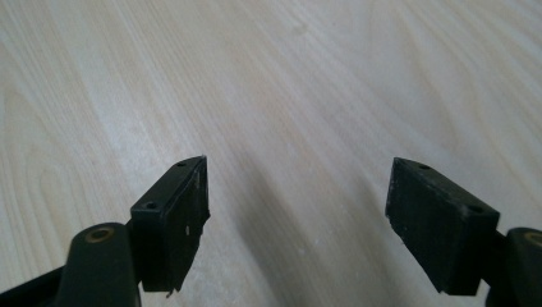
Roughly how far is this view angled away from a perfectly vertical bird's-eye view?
13°.
